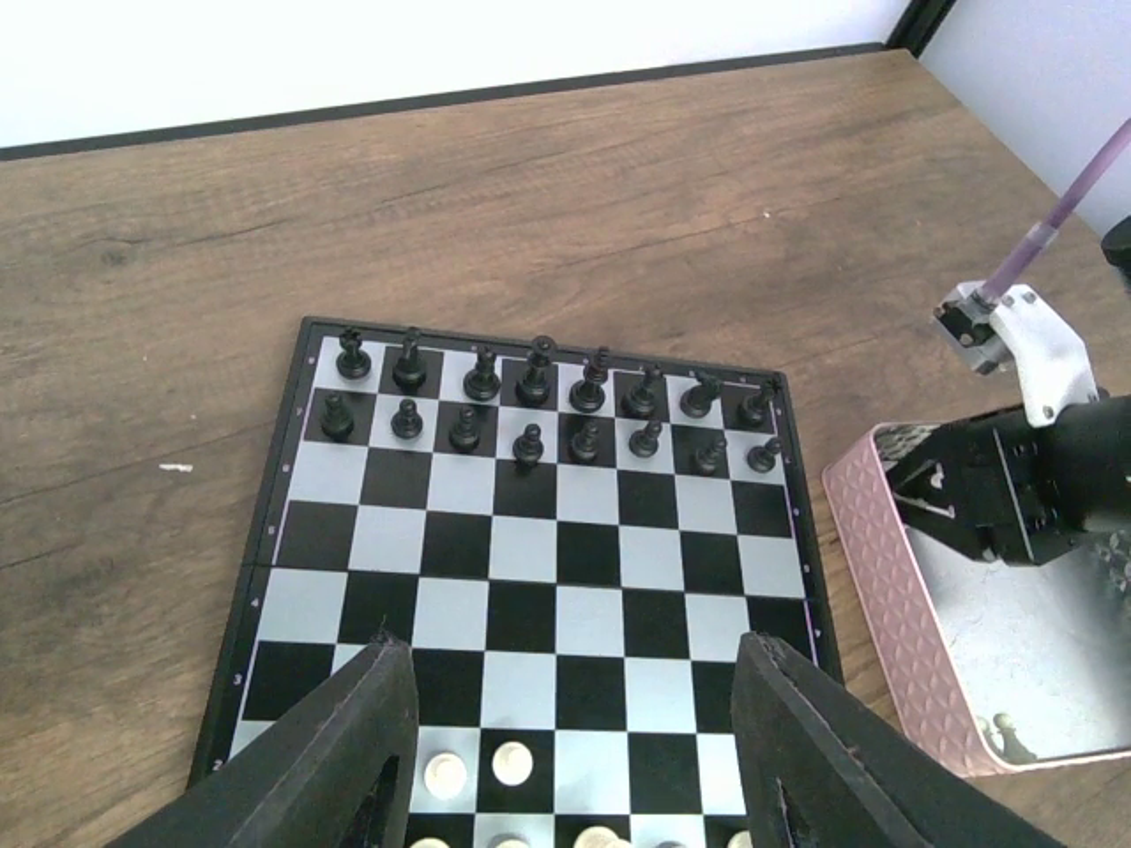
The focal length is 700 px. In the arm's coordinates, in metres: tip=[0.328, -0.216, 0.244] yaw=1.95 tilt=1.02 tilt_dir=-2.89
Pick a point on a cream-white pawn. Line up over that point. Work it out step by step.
Cream-white pawn: pixel (446, 772)
Spot straight below the gripper: (471, 805)
Offset right in the image ≈ -0.011 m
Offset up in the image ≈ 0.011 m
Image right, in the arm's axes = (cos(yaw), sin(yaw)) = (cos(1.95), sin(1.95)) = (-0.370, 0.929)
Image up, in the arm's axes = (-sin(yaw), cos(yaw)) = (-0.929, -0.370)
Move = offset right × image right + offset up × image up = -0.011 × (-0.370, 0.929) + 0.011 × (-0.929, -0.370) = (-0.006, -0.014) m
Goal = tip + move = (0.328, -0.216) + (-0.006, -0.014) = (0.322, -0.230) m
Distance to move = √((-0.006)² + (-0.014)²) = 0.015 m
Already lined up (within 0.02 m)? 0.015 < 0.02, so yes
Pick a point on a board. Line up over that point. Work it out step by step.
Board: pixel (571, 601)
Spot straight below the gripper: (471, 805)
Offset right in the image ≈ 0.041 m
Offset up in the image ≈ 0.085 m
Image right, in the arm's axes = (cos(yaw), sin(yaw)) = (cos(1.95), sin(1.95)) = (-0.370, 0.929)
Image up, in the arm's axes = (-sin(yaw), cos(yaw)) = (-0.929, -0.370)
Move = offset right × image right + offset up × image up = 0.041 × (-0.370, 0.929) + 0.085 × (-0.929, -0.370) = (-0.094, 0.007) m
Goal = tip + move = (0.328, -0.216) + (-0.094, 0.007) = (0.234, -0.209) m
Distance to move = √((-0.094)² + 0.007²) = 0.094 m
Already lined up (within 0.02 m)? 0.094 ≥ 0.02, so no
